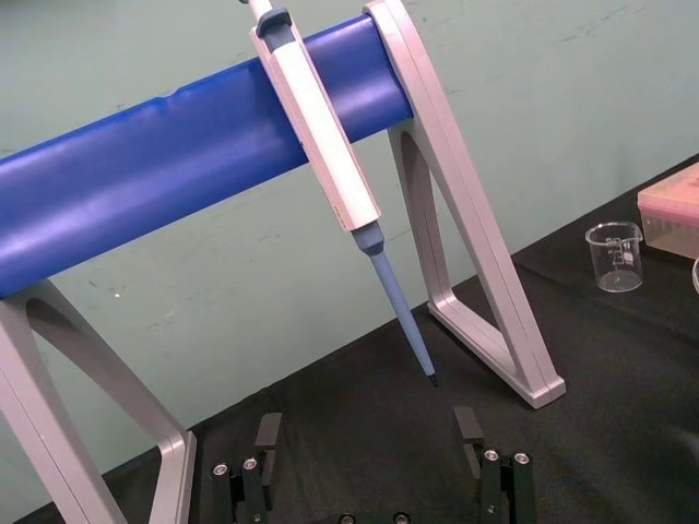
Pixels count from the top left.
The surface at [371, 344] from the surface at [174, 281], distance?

About 14.3 in.

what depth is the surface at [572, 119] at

Approximately 29.9 in.

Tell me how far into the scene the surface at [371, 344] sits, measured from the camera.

Somewhere near 16.0 in.

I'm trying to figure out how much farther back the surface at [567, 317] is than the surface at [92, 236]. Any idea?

I'd say 3.2 in.

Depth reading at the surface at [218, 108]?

Estimated at 9.9 in.

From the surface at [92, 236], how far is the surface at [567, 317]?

Around 13.0 in.

